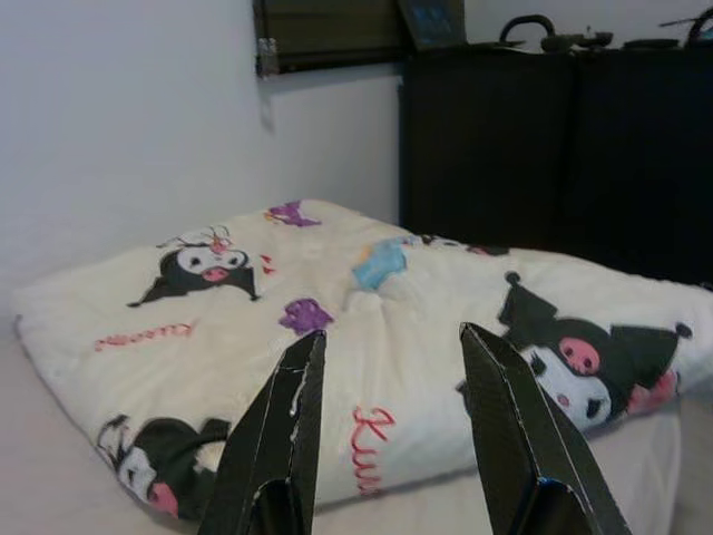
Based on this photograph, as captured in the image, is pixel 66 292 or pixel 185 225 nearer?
pixel 66 292

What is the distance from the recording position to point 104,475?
48.8cm

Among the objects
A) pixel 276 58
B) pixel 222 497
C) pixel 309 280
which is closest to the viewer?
pixel 222 497

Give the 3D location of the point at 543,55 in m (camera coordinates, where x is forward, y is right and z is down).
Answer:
(1.063, 0.432, -0.497)

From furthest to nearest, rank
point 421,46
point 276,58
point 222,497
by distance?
1. point 421,46
2. point 276,58
3. point 222,497

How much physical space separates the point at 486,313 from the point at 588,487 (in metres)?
0.497

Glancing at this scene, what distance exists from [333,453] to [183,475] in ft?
0.455

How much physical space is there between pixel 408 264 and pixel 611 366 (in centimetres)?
27.2

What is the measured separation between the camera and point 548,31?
1.306 m

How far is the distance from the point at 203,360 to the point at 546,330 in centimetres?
41.5

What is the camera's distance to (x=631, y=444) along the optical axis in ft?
1.578

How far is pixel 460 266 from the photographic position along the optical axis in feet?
2.023

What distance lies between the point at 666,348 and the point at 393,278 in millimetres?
318

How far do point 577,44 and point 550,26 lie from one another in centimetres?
24.7

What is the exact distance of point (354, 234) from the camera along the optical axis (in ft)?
2.929

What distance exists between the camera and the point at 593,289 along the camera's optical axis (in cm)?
54.2

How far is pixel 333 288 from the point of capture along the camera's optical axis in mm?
724

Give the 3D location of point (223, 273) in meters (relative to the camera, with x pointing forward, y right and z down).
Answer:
(0.794, -0.237, 0.012)

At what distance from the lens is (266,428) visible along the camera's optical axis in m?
0.078

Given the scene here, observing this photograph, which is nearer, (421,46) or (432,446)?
(432,446)

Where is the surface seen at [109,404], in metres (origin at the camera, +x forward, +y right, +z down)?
(0.527, -0.291, 0.160)

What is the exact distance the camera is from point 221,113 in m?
0.921

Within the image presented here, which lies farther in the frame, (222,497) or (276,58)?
(276,58)
